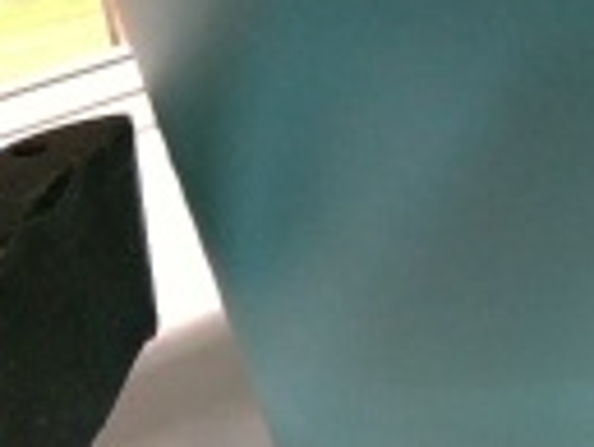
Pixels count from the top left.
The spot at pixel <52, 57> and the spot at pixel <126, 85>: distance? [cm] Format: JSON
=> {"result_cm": 1.9}
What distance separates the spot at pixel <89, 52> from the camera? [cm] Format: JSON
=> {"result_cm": 21.4}
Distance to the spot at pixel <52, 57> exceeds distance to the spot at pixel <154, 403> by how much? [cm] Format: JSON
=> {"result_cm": 6.4}
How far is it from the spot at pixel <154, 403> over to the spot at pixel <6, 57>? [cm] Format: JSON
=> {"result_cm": 9.5}
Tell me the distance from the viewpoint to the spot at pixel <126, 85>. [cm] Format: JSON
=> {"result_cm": 20.5}
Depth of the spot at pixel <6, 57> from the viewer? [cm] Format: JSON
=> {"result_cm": 21.5}
